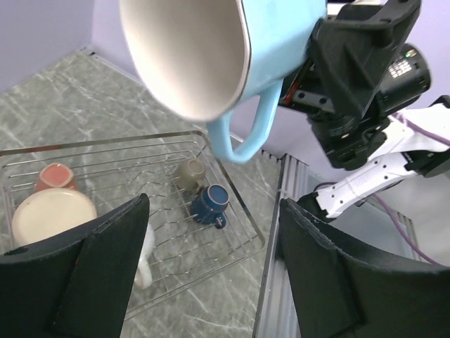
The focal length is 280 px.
The light blue mug seen at <205, 55> is the target; the vertical direction the white mug seen at <143, 278> needs to travel in the image is up.
toward the light blue mug seen at <205, 55>, the camera-relative depth direction for the white mug seen at <143, 278>: closer
On the horizontal axis of the image, the white mug seen at <143, 278> is positioned relative to the gripper on the left.
